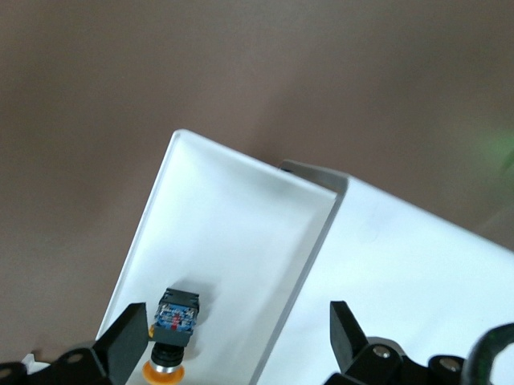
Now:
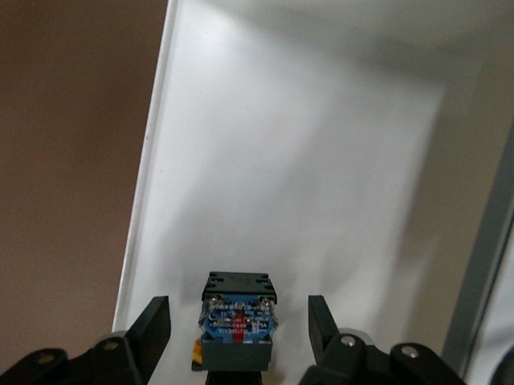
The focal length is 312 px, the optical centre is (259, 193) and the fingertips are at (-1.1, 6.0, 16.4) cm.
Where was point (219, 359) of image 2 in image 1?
[162, 337]
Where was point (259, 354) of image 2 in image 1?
[183, 337]
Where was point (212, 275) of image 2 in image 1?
[167, 290]
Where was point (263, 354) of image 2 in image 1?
[185, 338]
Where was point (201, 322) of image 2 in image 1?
[156, 316]
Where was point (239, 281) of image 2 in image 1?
[180, 297]
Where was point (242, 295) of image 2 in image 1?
[180, 306]
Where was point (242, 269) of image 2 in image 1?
[185, 289]
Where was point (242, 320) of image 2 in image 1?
[177, 318]
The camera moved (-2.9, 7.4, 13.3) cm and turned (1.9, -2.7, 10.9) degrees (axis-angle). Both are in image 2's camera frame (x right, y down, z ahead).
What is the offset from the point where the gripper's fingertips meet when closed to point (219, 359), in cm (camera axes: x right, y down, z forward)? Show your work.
Same point in image 1: (162, 337)
Lens distortion: small
With the camera's turn undone = (162, 337) rotated by (-1.9, 2.7, -10.9) degrees = (206, 363)
Shift in x = 206 - 219 = -13 px
Pixels from centre = 206 - 259 = -53 px
Depth = (focal length * move right - pixels from centre * move ahead) / shift = (312 * (-2.9) - (-53) * 13.3) / (-13) = (-904.8 - (-704.9)) / (-13) = -199.9 / (-13) = 15.4 cm
Right of the camera = (x - centre x) * depth / focal length = (219 - 259) * 15.4 / 312 = -2.0 cm
Down from the camera = (y - centre y) * depth / focal length = (359 - 193) * 15.4 / 312 = 8.2 cm
Offset = (right, down, depth) - fingertips = (-2.0, 8.2, 15.4) - (-1.1, 6.0, 16.4) = (-0.9, 2.2, -1.0) cm
Between the fingers? no
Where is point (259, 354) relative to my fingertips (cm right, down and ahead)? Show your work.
Same point in image 1: (183, 337)
Lens distortion: small
With the camera's turn undone = (183, 337) rotated by (-1.9, 2.7, -10.9) degrees = (227, 359)
Shift in x = 227 - 259 = -32 px
Pixels from centre = 227 - 259 = -32 px
Depth = (focal length * move right - pixels from centre * move ahead) / shift = (312 * (-2.9) - (-32) * 13.3) / (-32) = (-904.8 - (-425.6)) / (-32) = -479.2 / (-32) = 15.0 cm
Right of the camera = (x - centre x) * depth / focal length = (259 - 259) * 15.0 / 312 = 0.0 cm
Down from the camera = (y - centre y) * depth / focal length = (354 - 193) * 15.0 / 312 = 7.7 cm
Offset = (right, down, depth) - fingertips = (0.0, 7.7, 15.0) - (-1.1, 6.0, 16.4) = (1.1, 1.7, -1.4) cm
Between the fingers? maybe
